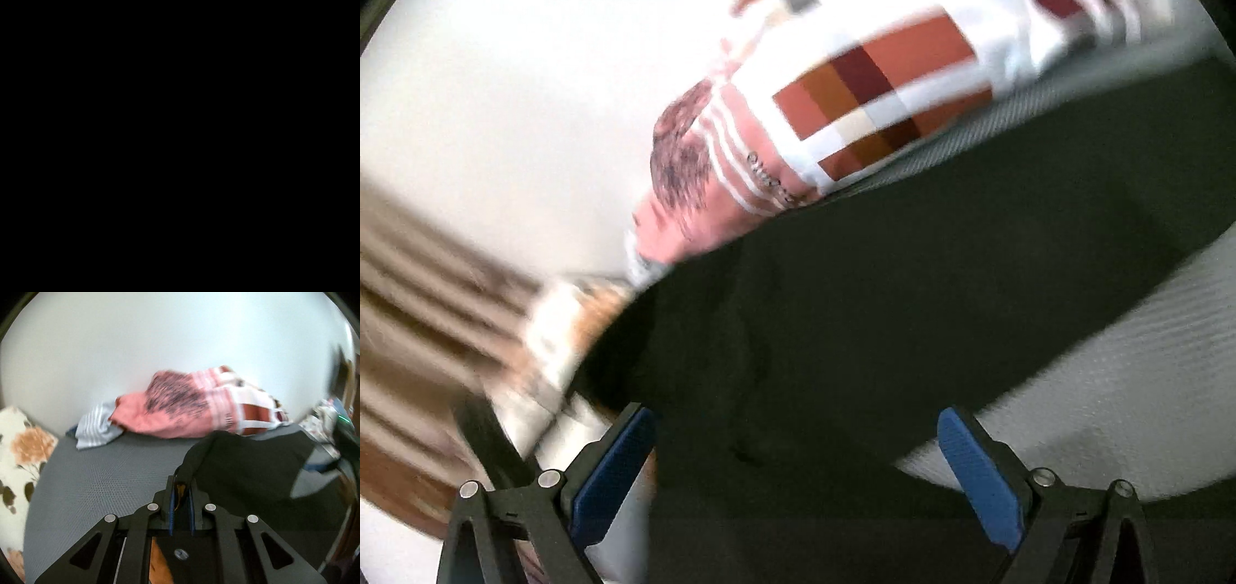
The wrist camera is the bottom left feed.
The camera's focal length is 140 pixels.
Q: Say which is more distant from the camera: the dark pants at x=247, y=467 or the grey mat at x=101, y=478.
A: grey mat
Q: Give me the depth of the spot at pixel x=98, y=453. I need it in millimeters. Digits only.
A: 320
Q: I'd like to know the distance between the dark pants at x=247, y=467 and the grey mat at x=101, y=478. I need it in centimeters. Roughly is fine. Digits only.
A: 29
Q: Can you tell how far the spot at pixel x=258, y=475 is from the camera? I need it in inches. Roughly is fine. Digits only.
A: 8
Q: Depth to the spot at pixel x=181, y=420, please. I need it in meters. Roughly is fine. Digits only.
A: 0.34
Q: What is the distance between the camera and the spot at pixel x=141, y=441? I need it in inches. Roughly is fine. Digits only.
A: 15
